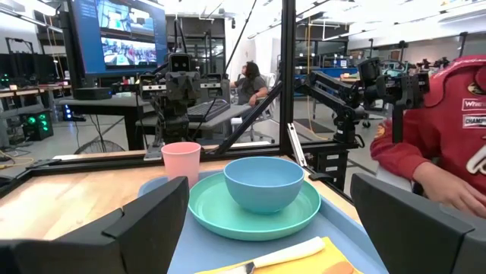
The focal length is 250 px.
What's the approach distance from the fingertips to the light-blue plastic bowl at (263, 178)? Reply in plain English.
About 351 millimeters.

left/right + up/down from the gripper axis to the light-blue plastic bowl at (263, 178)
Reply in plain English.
In the gripper's own frame, pointing the fingers straight at the light-blue plastic bowl at (263, 178) calls for a shift of 27 millimeters right and 191 millimeters down.

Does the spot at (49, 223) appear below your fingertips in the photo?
Yes.

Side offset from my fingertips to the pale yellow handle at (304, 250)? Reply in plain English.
75 millimeters right to line up with the pale yellow handle at (304, 250).

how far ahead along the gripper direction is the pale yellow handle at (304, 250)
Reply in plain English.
182 millimeters in the pointing direction.

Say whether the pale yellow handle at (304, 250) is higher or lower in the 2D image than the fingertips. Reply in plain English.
The pale yellow handle at (304, 250) is lower in the 2D image.

